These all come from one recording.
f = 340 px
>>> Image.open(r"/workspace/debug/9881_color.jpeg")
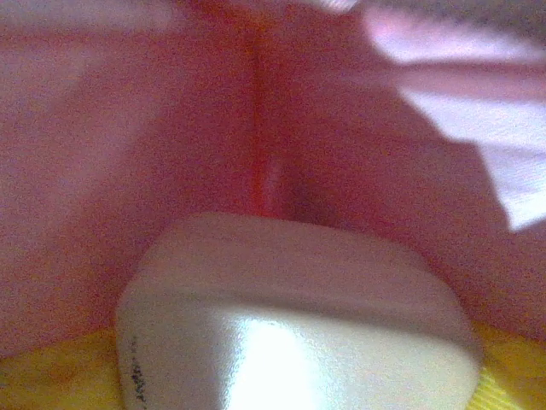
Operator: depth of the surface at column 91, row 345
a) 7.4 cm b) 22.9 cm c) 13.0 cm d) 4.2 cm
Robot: a) 7.4 cm
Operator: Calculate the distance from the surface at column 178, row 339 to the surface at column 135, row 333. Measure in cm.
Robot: 0.9 cm.
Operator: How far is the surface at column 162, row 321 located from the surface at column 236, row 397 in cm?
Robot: 2.2 cm.
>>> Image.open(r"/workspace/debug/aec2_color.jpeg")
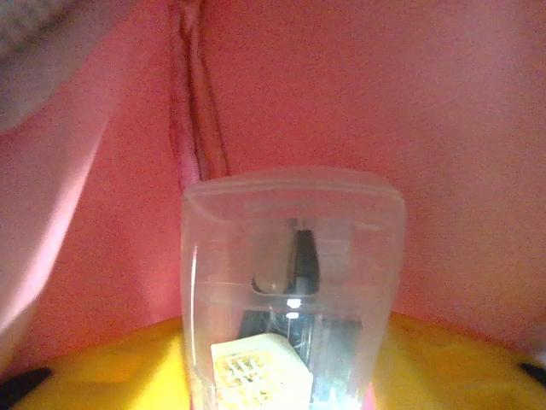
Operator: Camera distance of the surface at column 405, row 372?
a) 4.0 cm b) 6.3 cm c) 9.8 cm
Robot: b) 6.3 cm
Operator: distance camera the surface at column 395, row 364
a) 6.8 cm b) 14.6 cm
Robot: a) 6.8 cm
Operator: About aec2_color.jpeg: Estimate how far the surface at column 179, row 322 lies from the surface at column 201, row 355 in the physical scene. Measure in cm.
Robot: 1.0 cm.
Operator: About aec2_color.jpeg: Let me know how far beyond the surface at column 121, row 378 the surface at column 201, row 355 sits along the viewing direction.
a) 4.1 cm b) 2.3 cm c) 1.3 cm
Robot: b) 2.3 cm
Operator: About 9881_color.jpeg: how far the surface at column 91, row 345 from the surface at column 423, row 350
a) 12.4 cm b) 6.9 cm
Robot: b) 6.9 cm
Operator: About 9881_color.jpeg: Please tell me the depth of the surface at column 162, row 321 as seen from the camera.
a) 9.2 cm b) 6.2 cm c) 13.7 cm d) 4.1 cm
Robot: b) 6.2 cm
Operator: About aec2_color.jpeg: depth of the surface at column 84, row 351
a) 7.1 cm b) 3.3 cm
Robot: a) 7.1 cm
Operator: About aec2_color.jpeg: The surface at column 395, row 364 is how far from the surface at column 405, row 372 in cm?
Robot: 0.5 cm.
